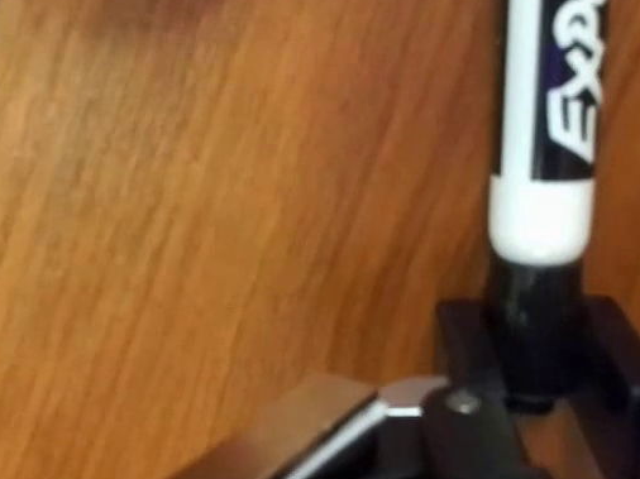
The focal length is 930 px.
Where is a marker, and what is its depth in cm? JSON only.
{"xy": [566, 23], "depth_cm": 14.2}
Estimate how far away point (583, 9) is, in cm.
14.1
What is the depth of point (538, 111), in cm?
14.6
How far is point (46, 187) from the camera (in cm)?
16.0
